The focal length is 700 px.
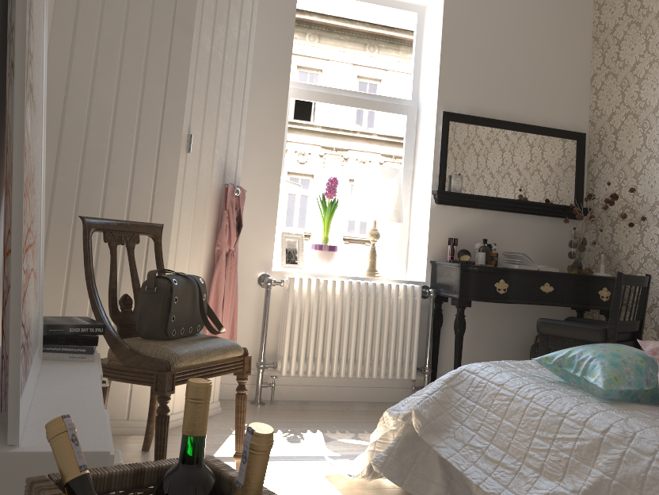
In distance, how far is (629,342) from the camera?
3.67m

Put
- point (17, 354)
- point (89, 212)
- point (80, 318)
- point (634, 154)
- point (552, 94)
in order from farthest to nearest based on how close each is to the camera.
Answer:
point (552, 94)
point (634, 154)
point (89, 212)
point (80, 318)
point (17, 354)

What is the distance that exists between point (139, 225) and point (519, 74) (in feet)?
9.05

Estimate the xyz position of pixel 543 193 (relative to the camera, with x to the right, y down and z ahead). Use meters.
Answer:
(1.37, -0.35, 4.51)

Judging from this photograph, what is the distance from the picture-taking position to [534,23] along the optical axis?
4463 millimetres

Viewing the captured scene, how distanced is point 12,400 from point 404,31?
12.2ft

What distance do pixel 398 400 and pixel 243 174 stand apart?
62.3 inches

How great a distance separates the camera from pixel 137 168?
303 centimetres

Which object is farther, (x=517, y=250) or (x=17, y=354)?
(x=517, y=250)

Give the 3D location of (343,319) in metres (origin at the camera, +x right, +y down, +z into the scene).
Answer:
(0.08, 0.39, 3.95)

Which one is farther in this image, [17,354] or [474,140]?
[474,140]

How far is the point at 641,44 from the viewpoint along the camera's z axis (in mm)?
4198

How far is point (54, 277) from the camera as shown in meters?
2.94

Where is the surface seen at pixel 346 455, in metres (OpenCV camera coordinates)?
(0.07, 0.86, 3.07)

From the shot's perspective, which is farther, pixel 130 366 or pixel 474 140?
pixel 474 140

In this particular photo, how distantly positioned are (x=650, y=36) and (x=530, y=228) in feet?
4.48

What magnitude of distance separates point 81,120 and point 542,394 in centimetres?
211

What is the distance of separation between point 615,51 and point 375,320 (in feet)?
7.61

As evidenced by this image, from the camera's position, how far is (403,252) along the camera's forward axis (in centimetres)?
446

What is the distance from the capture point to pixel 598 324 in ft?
12.6

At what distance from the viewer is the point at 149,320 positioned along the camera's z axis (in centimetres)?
246

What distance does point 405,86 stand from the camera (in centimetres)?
448

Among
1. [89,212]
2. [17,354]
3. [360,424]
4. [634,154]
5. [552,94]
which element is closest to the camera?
[17,354]
